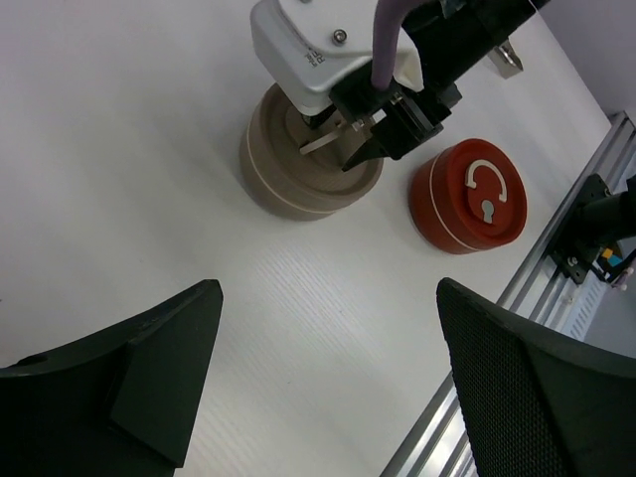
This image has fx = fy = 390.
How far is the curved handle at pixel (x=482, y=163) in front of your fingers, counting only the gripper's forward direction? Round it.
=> about 9 in
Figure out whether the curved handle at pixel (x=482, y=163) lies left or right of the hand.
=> right
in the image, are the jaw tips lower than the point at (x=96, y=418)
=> no
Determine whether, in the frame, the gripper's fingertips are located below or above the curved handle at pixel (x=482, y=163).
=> below
